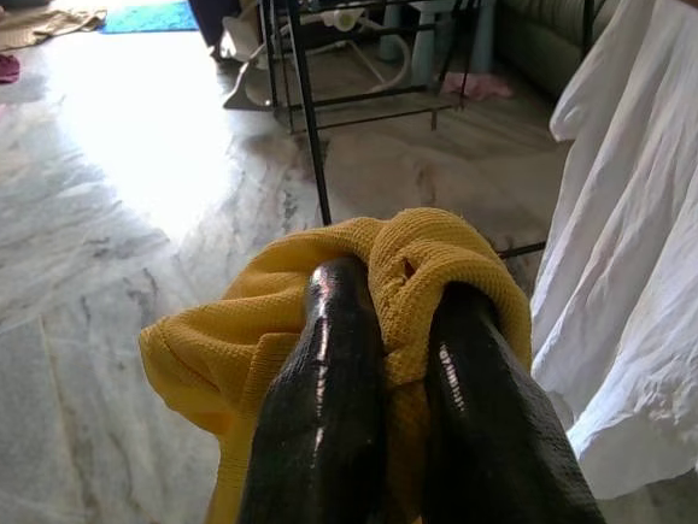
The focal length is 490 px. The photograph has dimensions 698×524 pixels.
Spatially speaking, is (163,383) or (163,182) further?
(163,182)

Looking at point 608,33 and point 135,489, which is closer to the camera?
point 608,33

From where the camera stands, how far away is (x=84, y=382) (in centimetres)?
92.1

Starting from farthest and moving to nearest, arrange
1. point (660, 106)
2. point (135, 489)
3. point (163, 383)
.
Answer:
point (135, 489)
point (660, 106)
point (163, 383)

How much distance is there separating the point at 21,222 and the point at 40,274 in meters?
0.21

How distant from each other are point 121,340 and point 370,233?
3.325ft

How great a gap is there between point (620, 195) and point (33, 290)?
1.13 metres

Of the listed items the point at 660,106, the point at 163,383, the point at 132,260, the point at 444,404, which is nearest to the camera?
the point at 444,404

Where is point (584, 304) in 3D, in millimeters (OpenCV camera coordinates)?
(328, 59, 684)

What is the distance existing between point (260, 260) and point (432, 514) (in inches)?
3.21

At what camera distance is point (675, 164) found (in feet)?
1.71

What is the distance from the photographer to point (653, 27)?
537mm

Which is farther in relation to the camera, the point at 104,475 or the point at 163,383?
the point at 104,475

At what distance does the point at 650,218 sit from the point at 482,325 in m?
0.60

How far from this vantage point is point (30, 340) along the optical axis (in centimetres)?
98.6

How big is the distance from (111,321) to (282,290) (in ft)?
3.35

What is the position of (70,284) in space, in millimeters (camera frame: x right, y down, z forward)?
(-608, 50, 1082)

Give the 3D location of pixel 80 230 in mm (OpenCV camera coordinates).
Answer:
(-653, -76, 1201)

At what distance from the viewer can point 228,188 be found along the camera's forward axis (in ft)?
4.30

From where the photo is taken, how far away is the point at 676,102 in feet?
1.67

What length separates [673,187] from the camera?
527mm

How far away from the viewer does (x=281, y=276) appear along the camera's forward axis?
119 millimetres

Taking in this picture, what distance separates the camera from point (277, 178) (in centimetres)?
133.4
